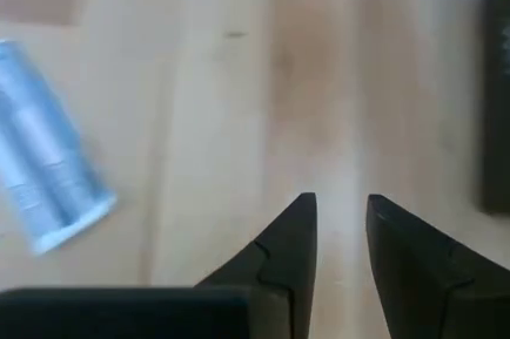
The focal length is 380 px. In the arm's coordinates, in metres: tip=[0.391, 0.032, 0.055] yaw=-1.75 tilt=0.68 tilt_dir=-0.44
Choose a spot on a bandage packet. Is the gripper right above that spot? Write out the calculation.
Bandage packet: at (1, 102)
Spot straight below the gripper: (300, 226)
Error right in the image: about -0.126 m
Error up in the image: about 0.047 m
Image right, in the arm's axes = (cos(yaw), sin(yaw)) = (cos(-1.75), sin(-1.75)) = (-0.178, -0.984)
Image up, in the arm's axes = (-sin(yaw), cos(yaw)) = (0.984, -0.178)
Move = error right * image right + error up * image up = -0.126 * (-0.178, -0.984) + 0.047 * (0.984, -0.178) = (0.069, 0.116) m
Goal = tip + move = (0.391, 0.032) + (0.069, 0.116) = (0.460, 0.148) m
Distance to move = sqrt(0.069^2 + 0.116^2) = 0.135 m
Lined up (within 0.02 m)? 0.135 >= 0.02, so no
